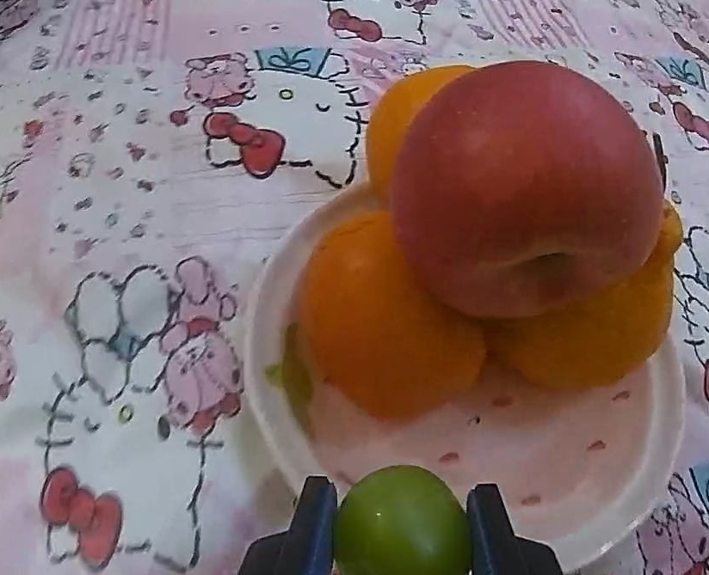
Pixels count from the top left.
- The spot at (x=395, y=9) — depth?
(A) 18.6 cm
(B) 38.5 cm
- B
- Estimate, in the real 3D scene, the distance from the spot at (x=58, y=308) to the spot at (x=610, y=70).
(A) 90.0 cm
(B) 41.1 cm
(C) 197.5 cm
- B
- What is the depth value of the spot at (x=278, y=386)?
(A) 40.6 cm
(B) 20.5 cm
(C) 28.8 cm
- B
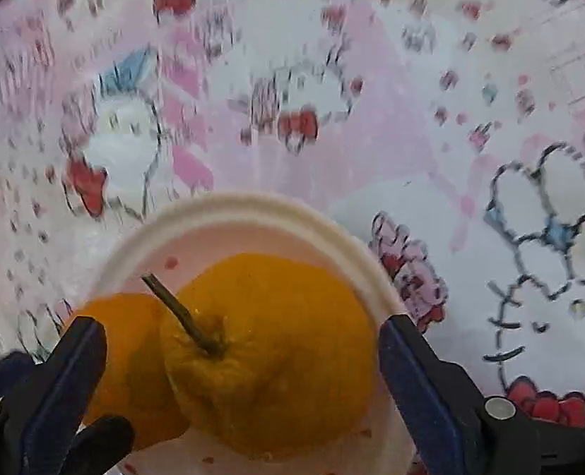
- The spot at (x=152, y=320) — depth?
(A) 2.3 cm
(B) 9.4 cm
(C) 4.7 cm
(D) 18.7 cm
- D
- Estimate, in the real 3D scene, the distance from the spot at (x=14, y=32) to the spot at (x=568, y=171).
(A) 398.3 cm
(B) 50.1 cm
(C) 100.0 cm
(D) 199.6 cm
- B
- What is the depth value of the spot at (x=109, y=369)?
(A) 25.0 cm
(B) 17.3 cm
- B
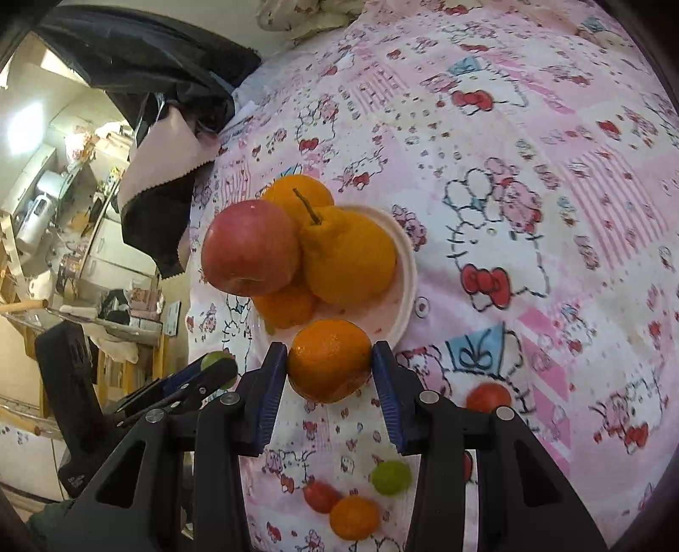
- The spot at (x=110, y=228) — depth?
(A) 41.6 cm
(B) 409.3 cm
(C) 89.2 cm
(D) 191.1 cm
- D
- Estimate, in the real 3D scene, the distance from the spot at (x=488, y=100) to the spot at (x=405, y=97).
(A) 123.3 cm
(B) 26.7 cm
(C) 57.4 cm
(D) 12.4 cm
- D
- What is the depth value of the spot at (x=405, y=97)?
(A) 28.4 cm
(B) 54.8 cm
(C) 105.6 cm
- A
